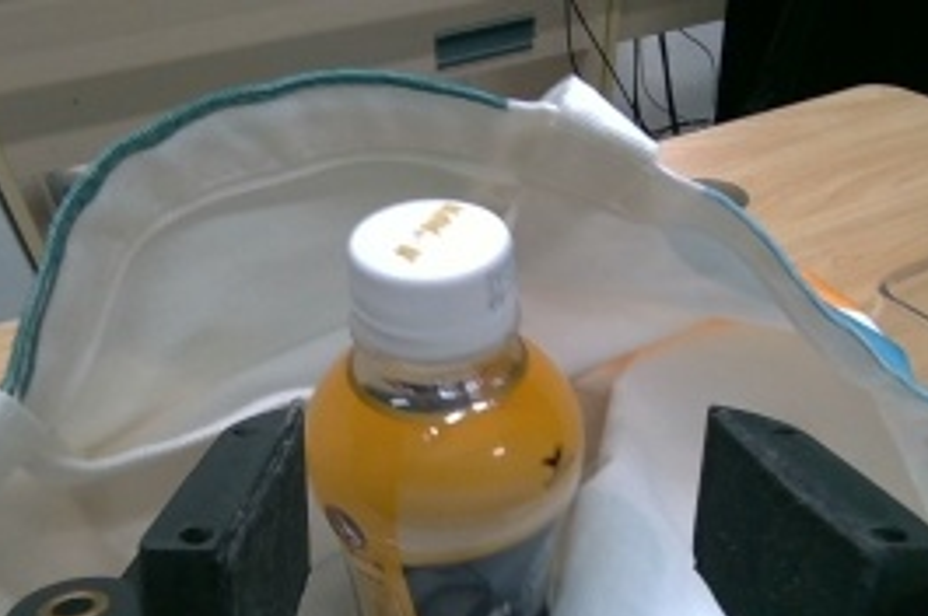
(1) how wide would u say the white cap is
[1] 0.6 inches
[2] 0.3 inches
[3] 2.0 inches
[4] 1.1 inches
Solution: 4
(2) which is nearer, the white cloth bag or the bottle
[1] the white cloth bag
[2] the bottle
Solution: 2
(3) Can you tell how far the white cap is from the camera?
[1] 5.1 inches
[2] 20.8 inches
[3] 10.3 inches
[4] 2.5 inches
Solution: 1
